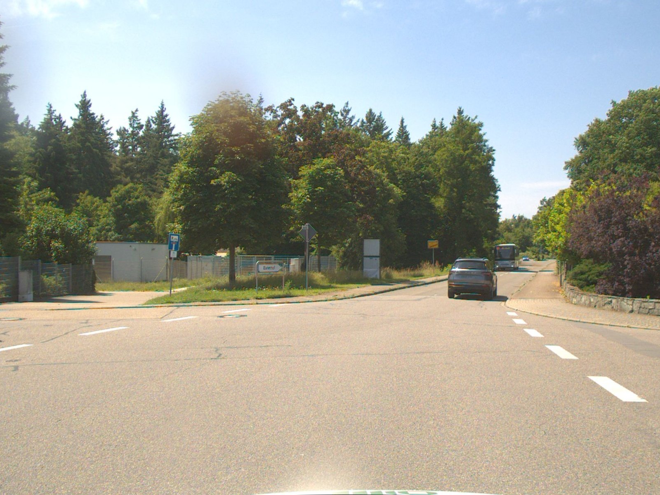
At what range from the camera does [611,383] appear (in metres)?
7.95

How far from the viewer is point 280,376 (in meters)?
8.38

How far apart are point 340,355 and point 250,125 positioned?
25253 mm

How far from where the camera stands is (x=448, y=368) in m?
8.93

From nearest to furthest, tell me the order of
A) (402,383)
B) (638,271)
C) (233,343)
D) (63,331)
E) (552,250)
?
(402,383), (233,343), (63,331), (638,271), (552,250)

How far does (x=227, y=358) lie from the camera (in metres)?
9.89

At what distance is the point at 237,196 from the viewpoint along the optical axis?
107 ft

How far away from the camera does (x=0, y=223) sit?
28.8 meters

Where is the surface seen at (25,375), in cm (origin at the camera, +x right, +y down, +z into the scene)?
(-388, 156, 860)

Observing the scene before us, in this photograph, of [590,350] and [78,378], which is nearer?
[78,378]

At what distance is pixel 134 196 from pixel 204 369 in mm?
72763

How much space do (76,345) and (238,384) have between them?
4923 mm

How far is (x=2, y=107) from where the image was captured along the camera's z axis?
94.4 ft

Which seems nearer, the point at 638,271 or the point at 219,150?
the point at 638,271

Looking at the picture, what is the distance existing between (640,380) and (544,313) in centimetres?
1152

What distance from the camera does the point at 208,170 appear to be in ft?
107

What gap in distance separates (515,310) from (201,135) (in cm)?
1952

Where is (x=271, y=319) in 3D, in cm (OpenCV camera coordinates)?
(-140, 166, 1608)

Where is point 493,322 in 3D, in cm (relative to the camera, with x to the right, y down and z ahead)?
(382, 168, 1553)

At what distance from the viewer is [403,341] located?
1175 cm

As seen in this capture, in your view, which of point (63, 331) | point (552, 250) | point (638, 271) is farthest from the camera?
point (552, 250)

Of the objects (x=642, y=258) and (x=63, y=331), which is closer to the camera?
(x=63, y=331)

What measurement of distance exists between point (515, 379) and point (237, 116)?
27405 mm
